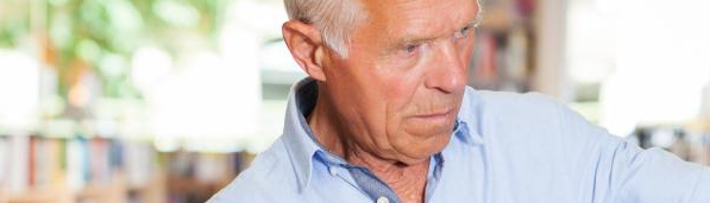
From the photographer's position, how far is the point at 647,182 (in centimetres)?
155

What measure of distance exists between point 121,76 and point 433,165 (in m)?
7.89

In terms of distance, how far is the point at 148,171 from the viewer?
23.5 feet

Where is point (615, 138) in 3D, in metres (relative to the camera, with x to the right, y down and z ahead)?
(0.35, 0.05, 1.63)

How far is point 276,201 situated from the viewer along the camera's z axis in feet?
5.14

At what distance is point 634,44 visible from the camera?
361 inches

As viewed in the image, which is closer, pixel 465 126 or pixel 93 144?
pixel 465 126

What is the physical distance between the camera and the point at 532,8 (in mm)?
8495

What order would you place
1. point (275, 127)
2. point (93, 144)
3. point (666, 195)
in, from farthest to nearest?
1. point (275, 127)
2. point (93, 144)
3. point (666, 195)

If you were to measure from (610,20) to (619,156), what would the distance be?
25.5ft

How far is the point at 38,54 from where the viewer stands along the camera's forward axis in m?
9.21

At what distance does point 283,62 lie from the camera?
8.94 meters

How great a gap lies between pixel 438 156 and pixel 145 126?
7.83m

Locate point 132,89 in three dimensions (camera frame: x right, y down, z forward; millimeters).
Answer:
(-1680, -89, 9279)

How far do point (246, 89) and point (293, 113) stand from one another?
7.42m

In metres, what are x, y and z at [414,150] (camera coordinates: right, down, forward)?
(0.07, 0.06, 1.51)

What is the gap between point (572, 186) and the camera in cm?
159

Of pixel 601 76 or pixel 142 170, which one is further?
pixel 601 76

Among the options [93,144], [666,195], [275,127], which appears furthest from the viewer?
[275,127]

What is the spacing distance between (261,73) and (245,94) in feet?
0.77

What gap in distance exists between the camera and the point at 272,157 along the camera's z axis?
1.63m

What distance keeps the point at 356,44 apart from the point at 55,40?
801 centimetres

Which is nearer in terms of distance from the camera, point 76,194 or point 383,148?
point 383,148
